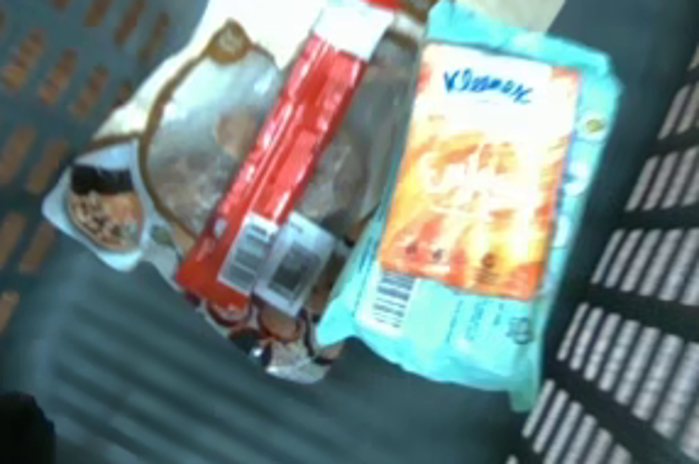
Question: Which way should the camera pan to push the teal pack out of the frame as quickly as possible: left or right?
Answer: left

Question: If the teal pack is nudged a bit to the right in the camera view, does the horizontal gap between it and the red packet near <262, 250> shrink?
Answer: no

Question: With y growing downward, would a filter keeping objects whose y is smaller than the y of the teal pack keep the red packet near <262, 250>?
Answer: yes

